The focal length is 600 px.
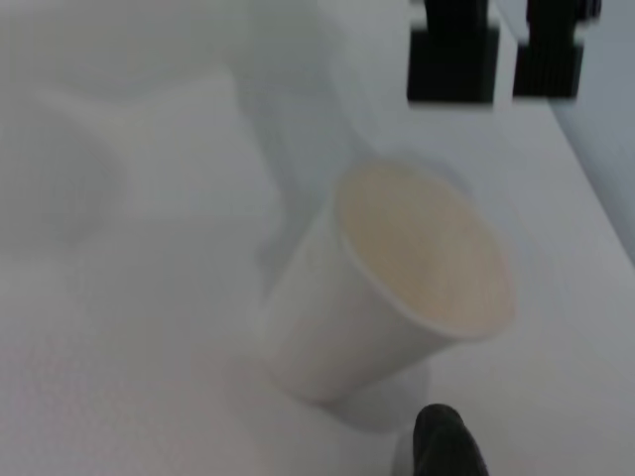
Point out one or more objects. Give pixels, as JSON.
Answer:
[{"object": "rag", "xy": [446, 447]}, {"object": "cup", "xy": [387, 288]}]

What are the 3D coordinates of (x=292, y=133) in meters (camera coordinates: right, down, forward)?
(-0.018, -0.060, 0.341)

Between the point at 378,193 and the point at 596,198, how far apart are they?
1.107ft

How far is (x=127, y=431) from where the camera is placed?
204mm

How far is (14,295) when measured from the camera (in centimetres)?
21.0

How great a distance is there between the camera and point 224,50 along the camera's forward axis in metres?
0.35

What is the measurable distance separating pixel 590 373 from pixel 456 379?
113mm

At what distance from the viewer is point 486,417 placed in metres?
0.30

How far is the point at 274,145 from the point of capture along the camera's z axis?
327 millimetres

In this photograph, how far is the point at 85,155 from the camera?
259 millimetres

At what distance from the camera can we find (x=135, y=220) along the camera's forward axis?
0.829ft

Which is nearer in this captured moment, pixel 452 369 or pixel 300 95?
pixel 452 369

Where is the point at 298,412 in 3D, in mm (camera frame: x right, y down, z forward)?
(-10, 69, 242)

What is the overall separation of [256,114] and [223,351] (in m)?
0.15

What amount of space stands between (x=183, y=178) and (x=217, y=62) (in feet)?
0.31

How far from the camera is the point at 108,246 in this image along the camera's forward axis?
240 mm

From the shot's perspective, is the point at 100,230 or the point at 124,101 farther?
the point at 124,101
